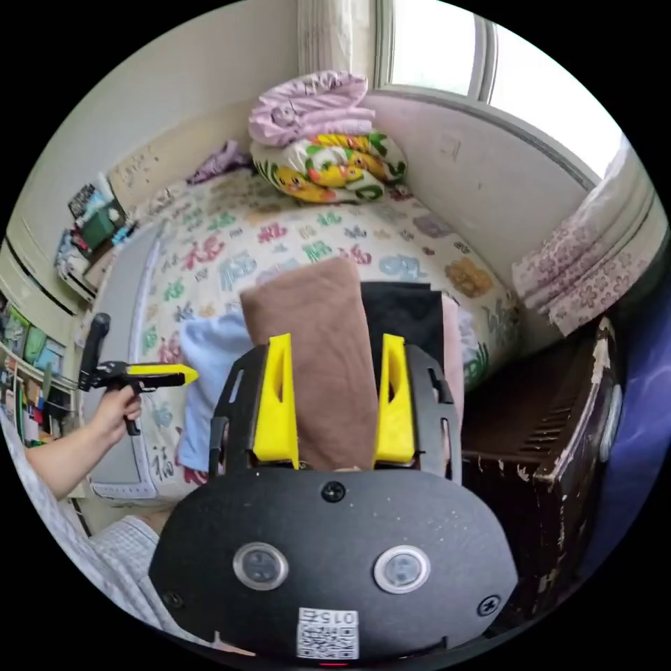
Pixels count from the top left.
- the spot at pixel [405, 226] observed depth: 80.9 centimeters
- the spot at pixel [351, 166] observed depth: 72.5 centimeters
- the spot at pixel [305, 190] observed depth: 76.7 centimeters
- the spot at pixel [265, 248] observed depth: 72.8 centimeters
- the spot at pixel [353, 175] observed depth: 75.0 centimeters
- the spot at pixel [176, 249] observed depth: 77.5 centimeters
